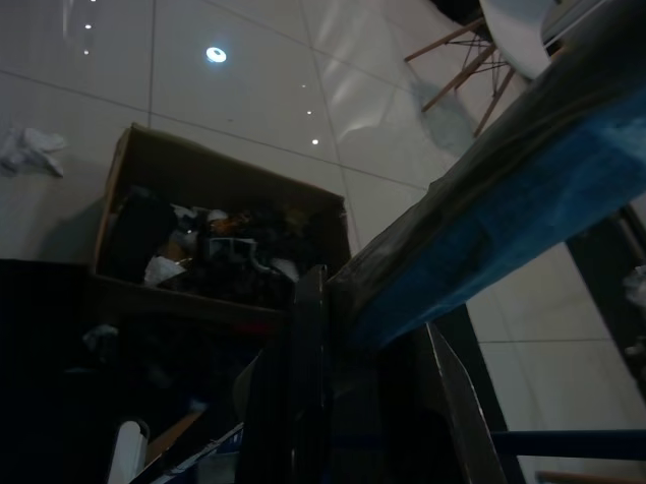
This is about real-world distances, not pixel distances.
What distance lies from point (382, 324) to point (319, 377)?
0.047 ft

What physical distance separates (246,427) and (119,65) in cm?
98.1

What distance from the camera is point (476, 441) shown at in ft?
0.20

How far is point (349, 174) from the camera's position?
1.15m

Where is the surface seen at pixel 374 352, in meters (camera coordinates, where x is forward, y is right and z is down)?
(0.077, 0.010, 0.021)

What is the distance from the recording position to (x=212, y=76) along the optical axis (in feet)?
3.26

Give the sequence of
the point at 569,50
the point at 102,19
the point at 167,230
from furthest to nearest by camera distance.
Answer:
the point at 102,19
the point at 167,230
the point at 569,50

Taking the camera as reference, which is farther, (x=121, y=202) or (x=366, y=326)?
(x=121, y=202)

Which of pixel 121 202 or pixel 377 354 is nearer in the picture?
pixel 377 354

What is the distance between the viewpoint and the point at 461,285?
0.206ft

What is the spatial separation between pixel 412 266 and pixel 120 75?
96.3 centimetres

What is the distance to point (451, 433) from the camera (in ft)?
0.20

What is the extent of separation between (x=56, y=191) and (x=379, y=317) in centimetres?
77.2

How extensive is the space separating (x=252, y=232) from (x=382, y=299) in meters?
0.67

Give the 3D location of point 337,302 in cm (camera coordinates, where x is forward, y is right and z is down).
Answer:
(7.5, 0.3, 1.1)

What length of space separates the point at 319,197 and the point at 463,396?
72.4cm

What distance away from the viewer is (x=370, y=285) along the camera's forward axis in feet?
0.23

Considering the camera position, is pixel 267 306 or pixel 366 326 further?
pixel 267 306

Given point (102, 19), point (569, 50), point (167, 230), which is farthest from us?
point (102, 19)

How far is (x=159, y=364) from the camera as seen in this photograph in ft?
1.98

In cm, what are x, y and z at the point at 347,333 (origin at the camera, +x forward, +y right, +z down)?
(7.4, 0.4, 1.7)

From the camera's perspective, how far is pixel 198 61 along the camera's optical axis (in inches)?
38.97

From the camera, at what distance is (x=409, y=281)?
0.07 meters
